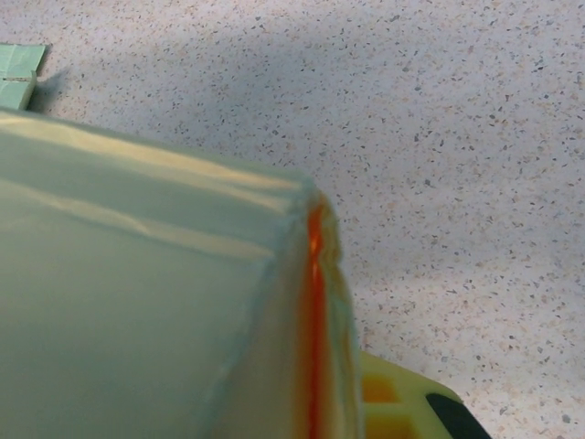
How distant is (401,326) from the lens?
0.691 ft

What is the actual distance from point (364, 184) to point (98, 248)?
0.551 feet

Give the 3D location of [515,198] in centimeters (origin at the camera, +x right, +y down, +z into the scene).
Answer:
(13.2, -1.4, 21.1)

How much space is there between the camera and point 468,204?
21.7 centimetres

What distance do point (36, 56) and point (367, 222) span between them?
35.2cm

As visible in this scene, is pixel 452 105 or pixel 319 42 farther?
pixel 319 42

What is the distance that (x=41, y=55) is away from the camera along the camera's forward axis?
1.106 feet

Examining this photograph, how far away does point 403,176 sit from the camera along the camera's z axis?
231 mm

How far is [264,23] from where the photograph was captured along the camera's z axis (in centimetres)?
28.7

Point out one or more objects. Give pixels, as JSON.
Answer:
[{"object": "paper box", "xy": [306, 301]}]

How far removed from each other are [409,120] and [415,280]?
10.6 cm

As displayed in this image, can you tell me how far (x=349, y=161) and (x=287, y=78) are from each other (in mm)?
85

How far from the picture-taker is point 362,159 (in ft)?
0.788

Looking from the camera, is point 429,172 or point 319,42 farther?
point 319,42

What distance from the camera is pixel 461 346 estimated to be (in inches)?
7.89

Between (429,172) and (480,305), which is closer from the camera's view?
(480,305)

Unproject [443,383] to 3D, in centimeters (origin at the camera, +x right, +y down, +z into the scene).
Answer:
(8.4, 9.0, 19.9)

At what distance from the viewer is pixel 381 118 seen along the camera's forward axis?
0.244 metres
